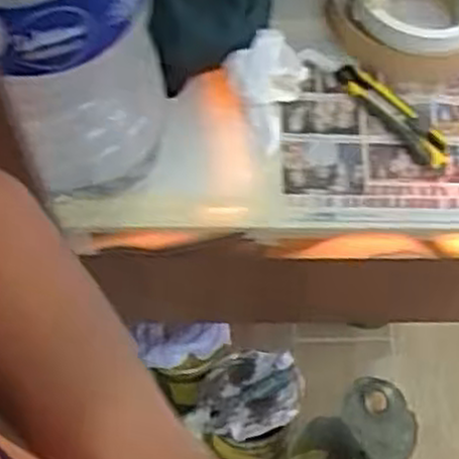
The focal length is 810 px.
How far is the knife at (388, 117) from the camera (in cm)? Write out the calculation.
Edges: (341, 65), (445, 167)
Actual size across the view ≈ 15.8 cm
Size in the image = √((445 - 341)² + (167 - 65)²) = 146 px
Distance = focal length · actual size / size in the image = 810 · 15.8 / 146 = 87.7 cm
